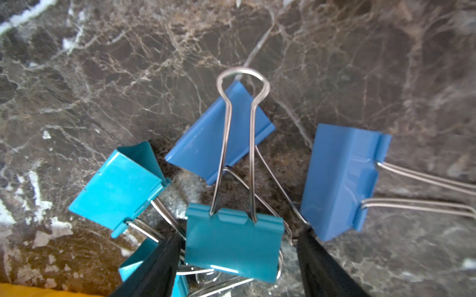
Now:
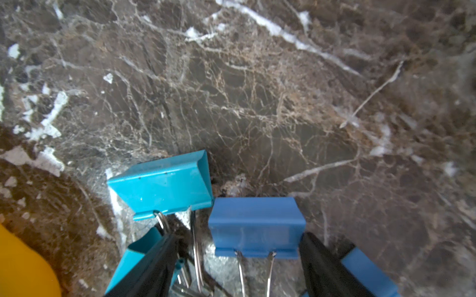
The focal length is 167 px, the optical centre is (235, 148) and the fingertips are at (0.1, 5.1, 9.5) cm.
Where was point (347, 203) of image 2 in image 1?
[296, 73]
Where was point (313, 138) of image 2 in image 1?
[221, 40]
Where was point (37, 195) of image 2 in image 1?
[71, 256]
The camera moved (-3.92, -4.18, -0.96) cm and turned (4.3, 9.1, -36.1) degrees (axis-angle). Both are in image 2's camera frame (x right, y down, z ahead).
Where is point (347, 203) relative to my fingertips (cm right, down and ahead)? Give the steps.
Match in image 1: (296, 73)
Lens distortion: small, but non-square pixels can throw off triangulation
Depth ≈ 10.7 cm
Right of the camera ≈ 7.2 cm
Down from the camera ≈ 3.3 cm
From the fingertips = (right, down, depth) − fingertips = (7.2, 3.3, 10.7) − (0.1, 5.1, 9.5) = (7.1, -1.8, 1.2) cm
Is that point where the fingertips would close? no
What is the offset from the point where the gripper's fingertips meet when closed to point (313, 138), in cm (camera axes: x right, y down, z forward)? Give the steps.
Match in image 1: (221, 40)
Lens distortion: small
With the camera's turn undone = (221, 40) rotated by (-4.3, -9.1, 36.1) degrees = (257, 61)
Parallax in y = 61 − 138 = -77 px
Pixels from centre = 61 − 148 = -87 px
Depth = (focal length × move down − pixels from centre × move ahead) / parallax = (167 × (-4.18) − (-87) × (-0.96)) / (-77) = (-698.06 − 83.52) / (-77) = -781.58 / (-77) = 10.2 cm
Right of the camera = (x − centre x) × depth / focal length = (313 − 235) × 10.2 / 167 = 4.8 cm
Down from the camera = (y − centre y) × depth / focal length = (138 − 148) × 10.2 / 167 = -0.6 cm
From the fingertips = (right, down, depth) − fingertips = (4.8, -0.6, 10.2) − (0.1, 5.1, 9.5) = (4.7, -5.7, 0.7) cm
Is that point where the fingertips would close? no
